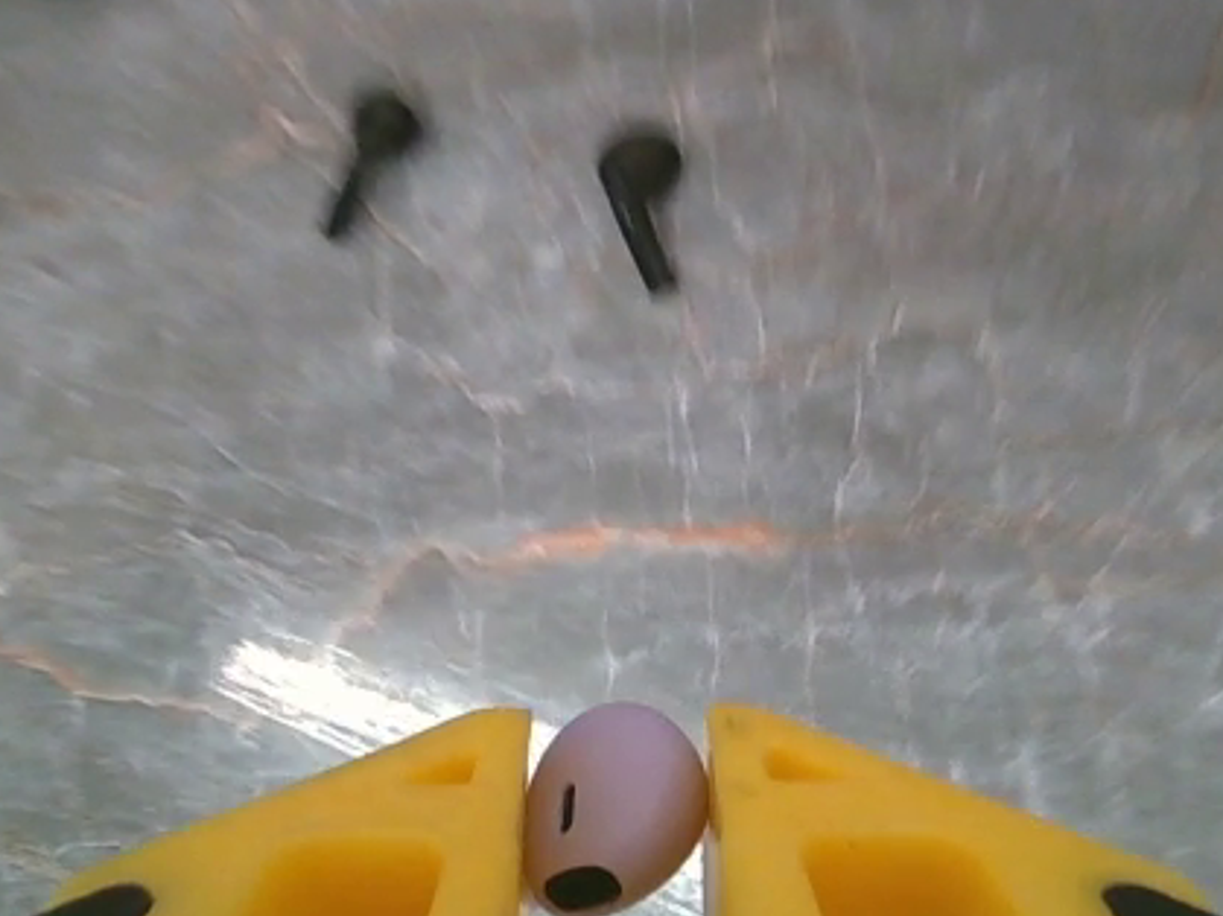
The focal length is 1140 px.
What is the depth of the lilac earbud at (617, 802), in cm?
8.4
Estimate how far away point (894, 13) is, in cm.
21.6
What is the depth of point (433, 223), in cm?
23.5
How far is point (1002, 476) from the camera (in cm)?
21.1
